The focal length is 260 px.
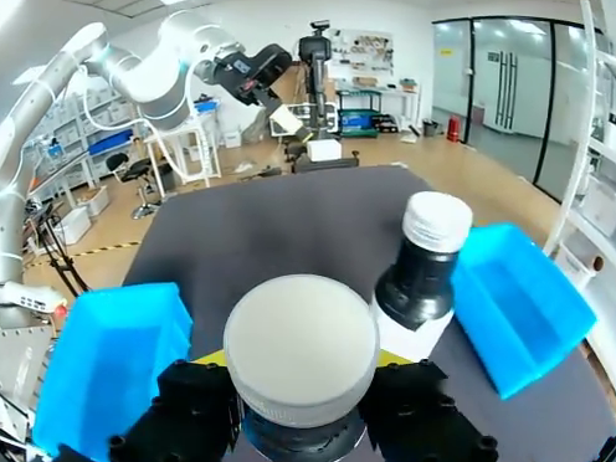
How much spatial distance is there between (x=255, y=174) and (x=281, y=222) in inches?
94.47

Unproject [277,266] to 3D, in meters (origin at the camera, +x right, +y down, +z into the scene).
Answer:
(-0.047, 0.054, 0.403)

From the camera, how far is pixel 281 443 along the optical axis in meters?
0.07

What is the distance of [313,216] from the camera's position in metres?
0.52

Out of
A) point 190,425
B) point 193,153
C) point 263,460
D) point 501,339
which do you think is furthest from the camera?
point 193,153

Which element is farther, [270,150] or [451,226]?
[270,150]

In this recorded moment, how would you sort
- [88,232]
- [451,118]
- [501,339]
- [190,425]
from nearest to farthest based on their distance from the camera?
[190,425], [501,339], [88,232], [451,118]

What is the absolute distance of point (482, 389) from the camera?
0.20m

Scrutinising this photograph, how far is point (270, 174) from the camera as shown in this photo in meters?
2.74

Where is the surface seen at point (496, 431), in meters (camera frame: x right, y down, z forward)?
(0.194, 0.202, 0.156)

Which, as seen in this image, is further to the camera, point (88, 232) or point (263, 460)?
point (88, 232)

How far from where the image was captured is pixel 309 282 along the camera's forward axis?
8.2cm

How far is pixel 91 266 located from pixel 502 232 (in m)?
2.44

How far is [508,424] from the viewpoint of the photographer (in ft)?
0.51

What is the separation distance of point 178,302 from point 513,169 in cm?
407.9

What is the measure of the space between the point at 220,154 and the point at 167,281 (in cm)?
349.7

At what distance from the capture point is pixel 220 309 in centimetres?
33.1

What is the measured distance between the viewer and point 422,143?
351.6 cm

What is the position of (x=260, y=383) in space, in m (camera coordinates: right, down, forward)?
(-0.013, 0.040, 0.060)

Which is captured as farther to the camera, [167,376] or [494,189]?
[494,189]

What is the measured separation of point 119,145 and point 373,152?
375.3 cm

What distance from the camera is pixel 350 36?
133.13 inches

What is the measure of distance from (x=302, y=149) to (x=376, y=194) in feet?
8.13
